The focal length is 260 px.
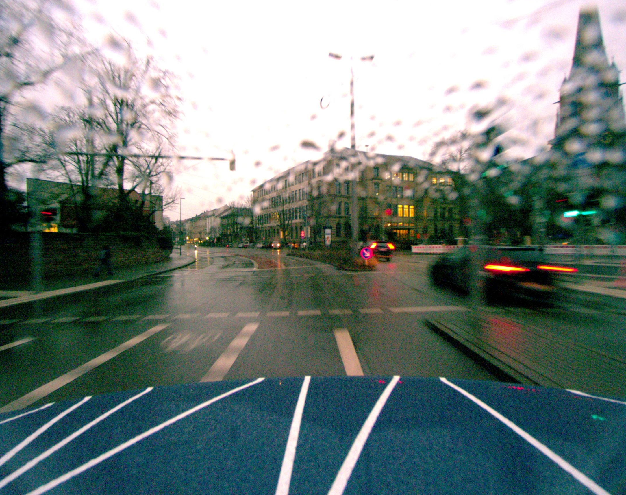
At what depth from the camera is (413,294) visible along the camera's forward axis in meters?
8.19

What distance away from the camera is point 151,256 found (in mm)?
22297

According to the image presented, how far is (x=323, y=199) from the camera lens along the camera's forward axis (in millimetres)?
56847

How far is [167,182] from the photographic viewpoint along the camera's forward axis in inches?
1256

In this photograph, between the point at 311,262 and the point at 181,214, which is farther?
the point at 181,214

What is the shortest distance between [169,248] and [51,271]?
12.9 metres

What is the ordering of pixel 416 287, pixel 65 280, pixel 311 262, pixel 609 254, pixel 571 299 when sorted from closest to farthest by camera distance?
pixel 571 299, pixel 416 287, pixel 65 280, pixel 311 262, pixel 609 254

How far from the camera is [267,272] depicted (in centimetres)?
1574

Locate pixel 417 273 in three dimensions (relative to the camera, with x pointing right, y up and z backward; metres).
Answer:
(5.28, -1.31, -13.47)

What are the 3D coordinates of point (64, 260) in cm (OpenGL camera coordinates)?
(-1379, -70, -1432)

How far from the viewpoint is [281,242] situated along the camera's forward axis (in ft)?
204

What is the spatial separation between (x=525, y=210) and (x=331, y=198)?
3510 centimetres

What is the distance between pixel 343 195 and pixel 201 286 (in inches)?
1922

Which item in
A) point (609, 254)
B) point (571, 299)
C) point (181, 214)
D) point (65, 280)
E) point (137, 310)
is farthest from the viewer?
point (181, 214)

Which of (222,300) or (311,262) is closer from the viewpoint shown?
(222,300)

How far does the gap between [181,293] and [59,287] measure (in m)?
6.60

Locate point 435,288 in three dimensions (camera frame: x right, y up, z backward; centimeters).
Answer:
(427, -142, -926)

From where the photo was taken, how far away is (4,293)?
10.0 m

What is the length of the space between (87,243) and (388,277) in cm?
1743

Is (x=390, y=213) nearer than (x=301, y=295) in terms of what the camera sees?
No

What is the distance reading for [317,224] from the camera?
195 ft

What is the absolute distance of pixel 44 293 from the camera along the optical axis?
1010 centimetres

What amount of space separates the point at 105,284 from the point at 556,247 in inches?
1566
